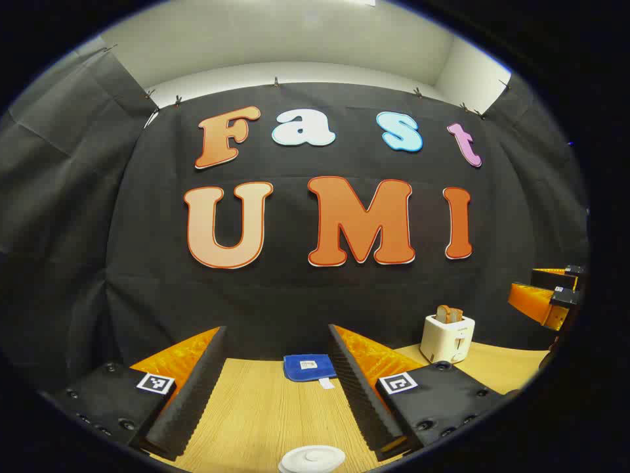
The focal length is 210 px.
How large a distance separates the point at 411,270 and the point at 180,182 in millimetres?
866

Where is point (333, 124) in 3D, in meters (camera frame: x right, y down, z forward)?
(0.091, -0.496, 0.720)

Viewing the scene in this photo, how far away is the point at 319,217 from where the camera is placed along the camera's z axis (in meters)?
0.658

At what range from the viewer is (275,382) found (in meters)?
0.463

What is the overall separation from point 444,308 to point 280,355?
0.566 metres

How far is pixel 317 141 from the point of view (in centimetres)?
70.1

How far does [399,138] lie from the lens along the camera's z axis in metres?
0.736

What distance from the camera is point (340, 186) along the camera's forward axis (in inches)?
26.10

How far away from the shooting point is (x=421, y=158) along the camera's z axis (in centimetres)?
71.0

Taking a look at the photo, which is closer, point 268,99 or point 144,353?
point 144,353

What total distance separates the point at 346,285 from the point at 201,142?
78.6 centimetres

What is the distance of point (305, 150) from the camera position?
687mm

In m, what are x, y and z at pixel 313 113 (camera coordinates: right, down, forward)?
(0.019, -0.558, 0.712)

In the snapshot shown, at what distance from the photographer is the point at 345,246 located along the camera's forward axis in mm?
649

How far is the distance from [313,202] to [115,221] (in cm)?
71.8

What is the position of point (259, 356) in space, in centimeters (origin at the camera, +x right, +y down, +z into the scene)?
(-17.3, 47.6, 60.4)

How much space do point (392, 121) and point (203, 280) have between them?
103.3 cm

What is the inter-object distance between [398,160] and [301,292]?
0.646 meters

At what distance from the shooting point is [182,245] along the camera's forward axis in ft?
1.941

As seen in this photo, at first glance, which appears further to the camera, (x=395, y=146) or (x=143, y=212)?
(x=395, y=146)
